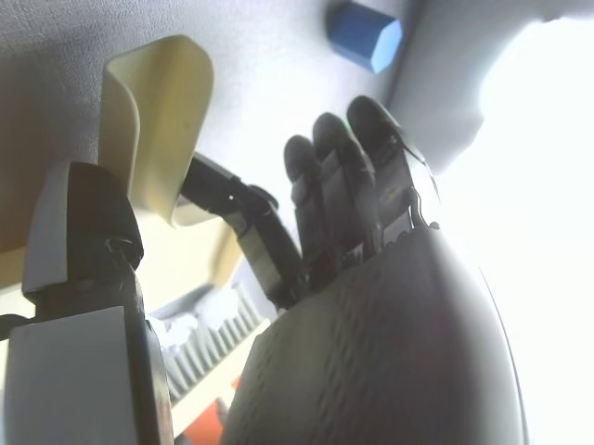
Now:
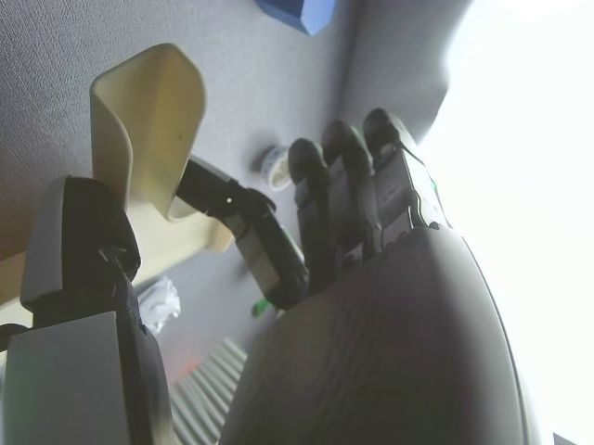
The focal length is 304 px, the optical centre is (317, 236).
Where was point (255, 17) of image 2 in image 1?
[327, 55]
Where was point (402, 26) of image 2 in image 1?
[442, 63]
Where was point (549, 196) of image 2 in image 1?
[571, 219]
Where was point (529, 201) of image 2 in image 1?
[551, 224]
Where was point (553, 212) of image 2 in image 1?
[574, 235]
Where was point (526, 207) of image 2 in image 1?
[549, 229]
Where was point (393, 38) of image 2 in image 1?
[433, 73]
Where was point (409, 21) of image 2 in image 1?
[450, 60]
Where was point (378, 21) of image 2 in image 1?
[420, 58]
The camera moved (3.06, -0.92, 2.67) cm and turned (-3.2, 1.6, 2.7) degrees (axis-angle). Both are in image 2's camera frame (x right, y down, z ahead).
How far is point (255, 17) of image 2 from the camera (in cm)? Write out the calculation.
In image 1: (327, 55)
Lens distortion: small
With the camera's turn undone = (327, 55) rotated by (3.2, -1.6, -2.7) degrees = (309, 31)
Parallax in x = 309 - 255 = 54 px
Pixels from centre = 309 - 317 = -8 px
Depth = (focal length * move right - pixels from centre * move ahead) / parallax = (304 * 3.06 - (-8) * 2.67) / 54 = (930.24 - (-21.36)) / 54 = 951.6 / 54 = 17.6 cm
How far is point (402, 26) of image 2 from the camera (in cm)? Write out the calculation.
In image 1: (442, 63)
Lens distortion: small
With the camera's turn undone = (442, 63) rotated by (3.2, -1.6, -2.7) degrees = (427, 36)
Parallax in x = 427 - 402 = 25 px
Pixels from centre = 427 - 317 = 110 px
Depth = (focal length * move right - pixels from centre * move ahead) / parallax = (304 * 3.06 - 110 * 2.67) / 25 = (930.24 - 293.7) / 25 = 636.54 / 25 = 25.5 cm
